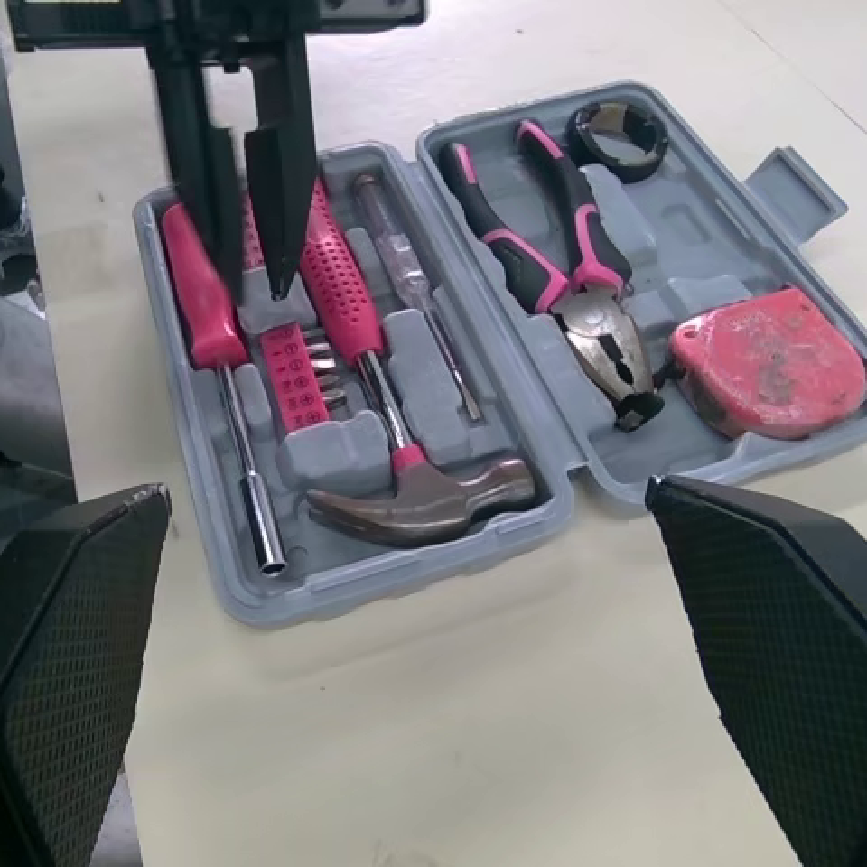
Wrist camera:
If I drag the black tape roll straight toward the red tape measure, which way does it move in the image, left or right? Right
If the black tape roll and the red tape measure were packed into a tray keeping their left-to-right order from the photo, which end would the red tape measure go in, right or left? Right
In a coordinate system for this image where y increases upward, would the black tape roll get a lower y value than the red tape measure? No
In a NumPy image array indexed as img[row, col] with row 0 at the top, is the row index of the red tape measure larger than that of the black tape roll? Yes
